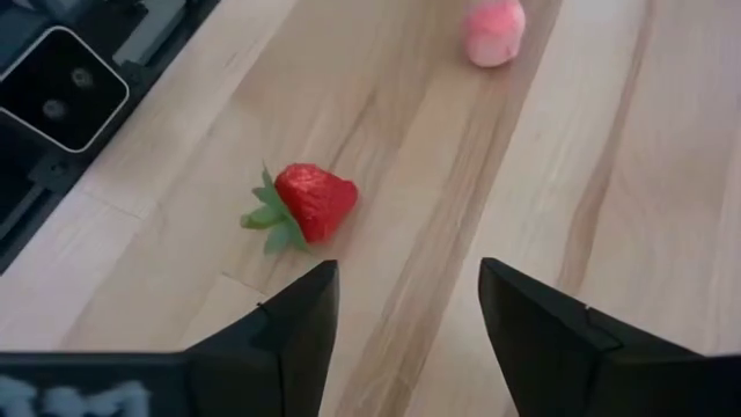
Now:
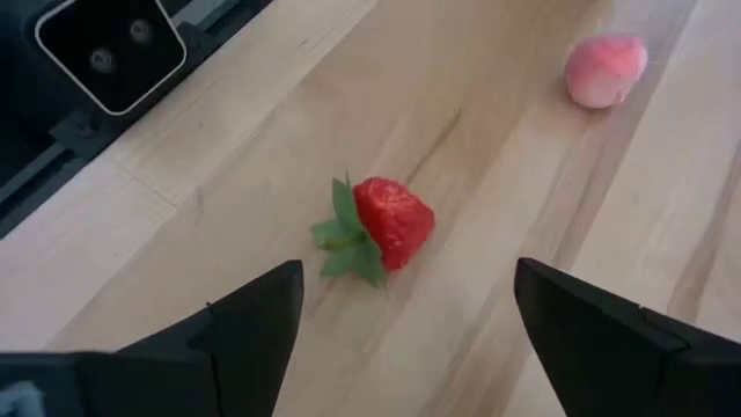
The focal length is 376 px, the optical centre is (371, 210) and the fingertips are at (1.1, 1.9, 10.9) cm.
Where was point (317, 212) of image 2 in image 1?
[253, 202]
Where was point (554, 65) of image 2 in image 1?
[453, 35]
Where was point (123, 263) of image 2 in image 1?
[105, 273]
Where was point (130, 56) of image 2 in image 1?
[78, 100]
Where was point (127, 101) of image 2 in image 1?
[85, 139]
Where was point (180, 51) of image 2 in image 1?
[123, 88]
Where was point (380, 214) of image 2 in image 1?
[296, 194]
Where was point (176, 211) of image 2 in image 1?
[143, 223]
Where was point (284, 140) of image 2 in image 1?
[224, 147]
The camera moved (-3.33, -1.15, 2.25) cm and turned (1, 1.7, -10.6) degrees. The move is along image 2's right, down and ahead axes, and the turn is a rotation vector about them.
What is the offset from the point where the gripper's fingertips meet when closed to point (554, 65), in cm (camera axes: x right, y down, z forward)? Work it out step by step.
Match in image 1: (453, 35)
Lens distortion: small
With the camera's turn undone = (453, 35) rotated by (-1, -1.7, 10.6) degrees = (471, 61)
Parallax in x = 471 - 554 = -83 px
Pixels from centre = 471 - 371 = 100 px
Depth = (focal length * move right - pixels from centre * move ahead) / parallax = (376 * (-3.33) - 100 * 2.25) / (-83) = (-1252.08 - 225) / (-83) = -1477.08 / (-83) = 17.8 cm
Right of the camera = (x - centre x) * depth / focal length = (554 - 371) * 17.8 / 376 = 8.7 cm
Down from the camera = (y - centre y) * depth / focal length = (65 - 210) * 17.8 / 376 = -6.9 cm
Offset = (right, down, depth) - fingertips = (8.7, -6.9, 17.8) - (1.1, 1.9, 10.9) = (7.6, -8.8, 6.9) cm
Between the fingers? no
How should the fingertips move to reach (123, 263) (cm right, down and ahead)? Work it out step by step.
Match in image 1: (105, 273)
Lens distortion: small
With the camera's turn undone = (105, 273) rotated by (-1, -1.7, 10.6) degrees = (79, 229)
Parallax in x = 79 - 123 = -44 px
Pixels from centre = 79 - 371 = -292 px
Depth = (focal length * move right - pixels from centre * move ahead) / parallax = (376 * (-3.33) - (-292) * 2.25) / (-44) = (-1252.08 - (-657)) / (-44) = -595.08 / (-44) = 13.5 cm
Right of the camera = (x - centre x) * depth / focal length = (123 - 371) * 13.5 / 376 = -8.9 cm
Down from the camera = (y - centre y) * depth / focal length = (263 - 210) * 13.5 / 376 = 1.9 cm
Offset = (right, down, depth) - fingertips = (-8.9, 1.9, 13.5) - (1.1, 1.9, 10.9) = (-10.0, 0.0, 2.6) cm
Between the fingers? no
